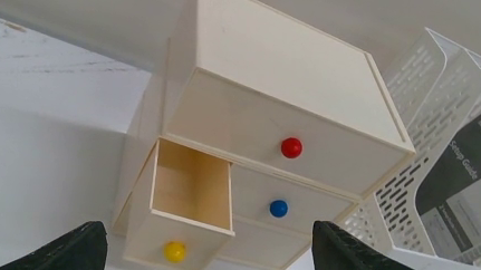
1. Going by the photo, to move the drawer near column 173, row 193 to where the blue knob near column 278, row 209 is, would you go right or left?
right
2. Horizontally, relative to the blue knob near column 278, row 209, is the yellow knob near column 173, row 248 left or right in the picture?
left
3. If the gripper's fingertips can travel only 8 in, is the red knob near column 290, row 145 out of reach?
yes
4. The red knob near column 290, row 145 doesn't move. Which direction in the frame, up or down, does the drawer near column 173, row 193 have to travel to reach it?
up
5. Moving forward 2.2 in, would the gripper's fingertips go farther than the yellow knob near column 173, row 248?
no
